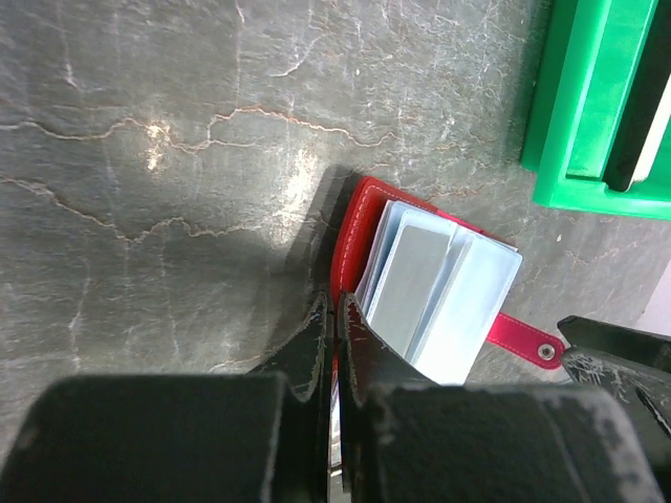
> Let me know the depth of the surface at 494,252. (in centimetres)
The camera is 21.2 centimetres from the surface at 494,252.
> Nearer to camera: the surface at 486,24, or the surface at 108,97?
The surface at 108,97 sits closer.
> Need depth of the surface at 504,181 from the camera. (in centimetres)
It's 22.1 centimetres away.
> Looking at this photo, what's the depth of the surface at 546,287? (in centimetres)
It's roughly 32.1 centimetres from the lens.
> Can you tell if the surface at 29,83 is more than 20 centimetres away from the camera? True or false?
False.
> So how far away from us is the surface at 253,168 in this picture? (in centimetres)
Maybe 12.4 centimetres.
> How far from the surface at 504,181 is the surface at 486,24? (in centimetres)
Close to 8.2 centimetres.
